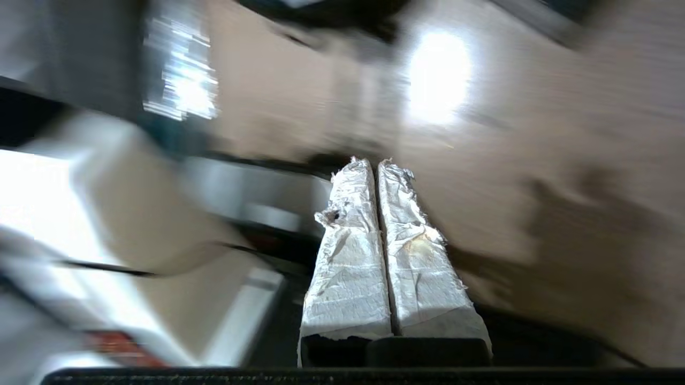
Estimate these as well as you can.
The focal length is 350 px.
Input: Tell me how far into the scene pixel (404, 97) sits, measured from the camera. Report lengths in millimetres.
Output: 683 millimetres
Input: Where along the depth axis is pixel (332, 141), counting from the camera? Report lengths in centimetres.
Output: 77.3 centimetres
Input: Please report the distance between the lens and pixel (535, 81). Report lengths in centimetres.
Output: 58.5 centimetres
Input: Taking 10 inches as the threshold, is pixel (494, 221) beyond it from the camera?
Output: yes
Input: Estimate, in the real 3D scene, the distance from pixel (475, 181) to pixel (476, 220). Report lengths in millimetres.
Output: 75 millimetres
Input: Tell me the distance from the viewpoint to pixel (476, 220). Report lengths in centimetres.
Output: 66.7 centimetres
